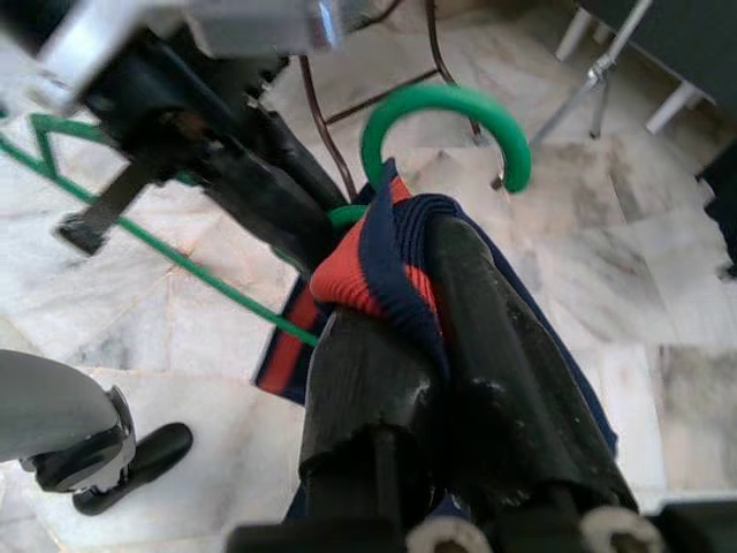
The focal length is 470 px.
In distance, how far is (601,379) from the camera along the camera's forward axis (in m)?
0.957

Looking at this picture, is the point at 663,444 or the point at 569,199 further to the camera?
the point at 569,199

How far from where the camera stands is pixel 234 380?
84.7 cm

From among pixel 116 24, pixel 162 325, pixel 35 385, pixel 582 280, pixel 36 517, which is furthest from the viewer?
pixel 582 280

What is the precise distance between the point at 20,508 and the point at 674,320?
1.303m

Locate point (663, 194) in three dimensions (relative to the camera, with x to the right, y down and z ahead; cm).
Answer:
(80.3, -20.7, 125.4)

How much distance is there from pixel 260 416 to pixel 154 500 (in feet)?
0.671

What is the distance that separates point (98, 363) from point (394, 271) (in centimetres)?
91.9

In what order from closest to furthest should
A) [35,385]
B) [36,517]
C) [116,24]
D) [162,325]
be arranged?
[116,24], [35,385], [36,517], [162,325]

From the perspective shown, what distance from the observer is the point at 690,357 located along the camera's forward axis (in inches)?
39.92

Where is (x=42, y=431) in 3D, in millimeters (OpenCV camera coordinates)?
(-260, 128, 363)

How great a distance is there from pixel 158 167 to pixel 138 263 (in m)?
0.883

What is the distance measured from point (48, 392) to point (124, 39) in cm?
35.4

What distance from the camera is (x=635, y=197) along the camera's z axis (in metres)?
1.229

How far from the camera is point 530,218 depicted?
1.132 metres

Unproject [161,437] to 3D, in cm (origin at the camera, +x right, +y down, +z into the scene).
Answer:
(-34.0, 27.3, 74.8)

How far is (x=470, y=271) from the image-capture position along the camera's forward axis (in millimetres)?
67

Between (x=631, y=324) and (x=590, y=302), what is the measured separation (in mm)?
102

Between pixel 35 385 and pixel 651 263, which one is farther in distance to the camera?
pixel 651 263

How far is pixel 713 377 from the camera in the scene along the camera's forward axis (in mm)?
1000

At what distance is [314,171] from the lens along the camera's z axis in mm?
170

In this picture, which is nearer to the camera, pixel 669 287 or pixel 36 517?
pixel 36 517

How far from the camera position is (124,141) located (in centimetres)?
13.4
